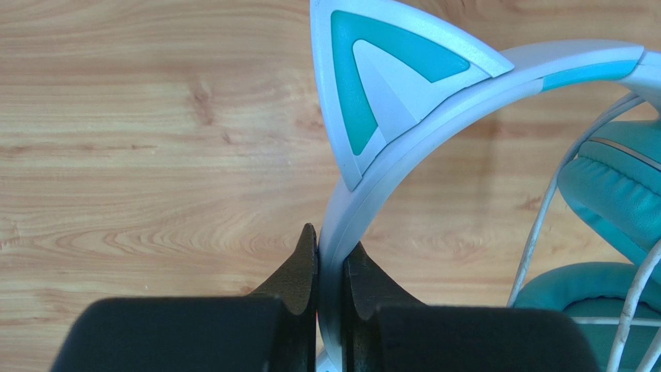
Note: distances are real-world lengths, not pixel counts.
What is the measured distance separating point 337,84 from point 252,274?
253 mm

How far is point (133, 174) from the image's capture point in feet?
0.905

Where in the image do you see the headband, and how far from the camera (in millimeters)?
(435, 117), 86 millimeters

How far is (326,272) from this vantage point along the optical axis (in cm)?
9.9

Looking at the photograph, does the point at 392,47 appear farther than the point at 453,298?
No

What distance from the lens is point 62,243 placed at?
29.4 cm

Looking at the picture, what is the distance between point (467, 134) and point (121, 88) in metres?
0.272

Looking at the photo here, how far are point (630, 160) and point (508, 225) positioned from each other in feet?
0.621

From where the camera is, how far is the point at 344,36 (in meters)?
0.083

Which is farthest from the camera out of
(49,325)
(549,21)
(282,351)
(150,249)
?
(49,325)

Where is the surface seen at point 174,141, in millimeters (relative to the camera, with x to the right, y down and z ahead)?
(-129, -38, 268)

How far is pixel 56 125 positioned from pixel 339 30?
287 mm

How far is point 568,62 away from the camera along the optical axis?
0.082 meters

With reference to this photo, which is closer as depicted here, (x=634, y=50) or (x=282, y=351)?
(x=282, y=351)

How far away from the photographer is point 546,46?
88 mm

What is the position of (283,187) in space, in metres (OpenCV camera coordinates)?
(-0.043, -0.001, 0.280)

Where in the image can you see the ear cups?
(613, 194)

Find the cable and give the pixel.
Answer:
(531, 243)

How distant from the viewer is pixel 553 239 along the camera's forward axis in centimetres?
29.6

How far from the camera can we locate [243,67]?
0.252 metres
